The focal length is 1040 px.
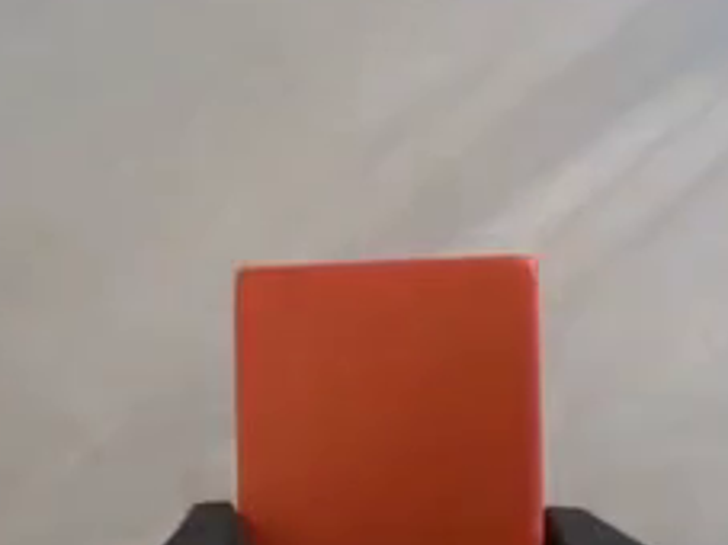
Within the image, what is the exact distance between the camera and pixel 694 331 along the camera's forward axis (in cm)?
16.7

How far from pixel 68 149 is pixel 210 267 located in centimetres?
3.4

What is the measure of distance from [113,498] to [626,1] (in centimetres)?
11.8

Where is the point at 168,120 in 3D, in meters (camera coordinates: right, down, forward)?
(-0.034, -0.026, 0.181)

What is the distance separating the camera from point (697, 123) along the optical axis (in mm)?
176

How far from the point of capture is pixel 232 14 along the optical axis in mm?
186

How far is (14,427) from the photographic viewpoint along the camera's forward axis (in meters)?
0.167

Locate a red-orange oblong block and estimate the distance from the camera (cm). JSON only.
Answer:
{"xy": [389, 408], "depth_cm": 10.1}

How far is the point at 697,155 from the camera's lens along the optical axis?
175mm

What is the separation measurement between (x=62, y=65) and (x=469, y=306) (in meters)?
0.111

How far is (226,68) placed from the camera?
0.600ft

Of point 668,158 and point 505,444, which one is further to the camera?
point 668,158

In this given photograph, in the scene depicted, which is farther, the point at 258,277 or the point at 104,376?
the point at 104,376

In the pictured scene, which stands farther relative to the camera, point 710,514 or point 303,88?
point 303,88

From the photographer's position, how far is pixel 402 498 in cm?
10.0

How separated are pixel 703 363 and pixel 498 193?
0.042 meters

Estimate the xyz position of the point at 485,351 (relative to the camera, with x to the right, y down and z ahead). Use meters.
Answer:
(0.011, 0.008, 0.101)

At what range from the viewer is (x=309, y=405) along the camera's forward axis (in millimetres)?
102
